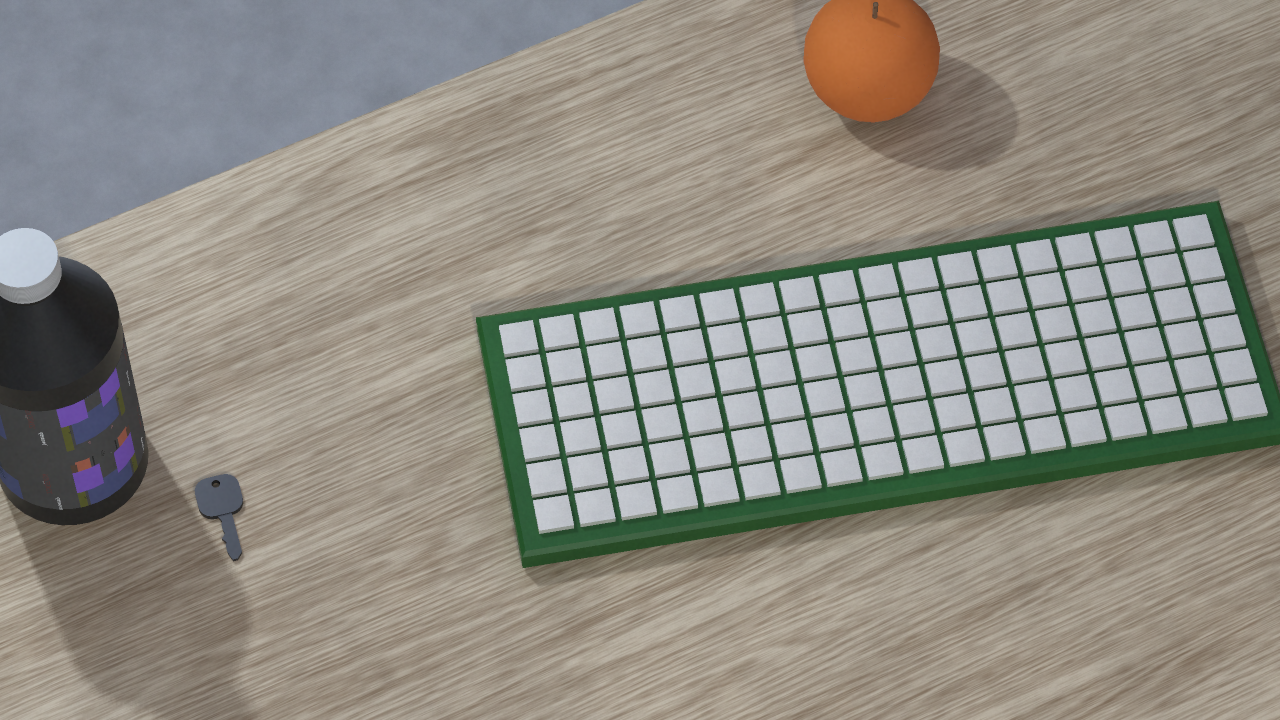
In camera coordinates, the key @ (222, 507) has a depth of 1.8 m.
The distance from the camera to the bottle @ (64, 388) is 1.7 m.
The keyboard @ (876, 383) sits 1.8 m from the camera.
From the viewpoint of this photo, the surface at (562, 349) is 1.8 m away.
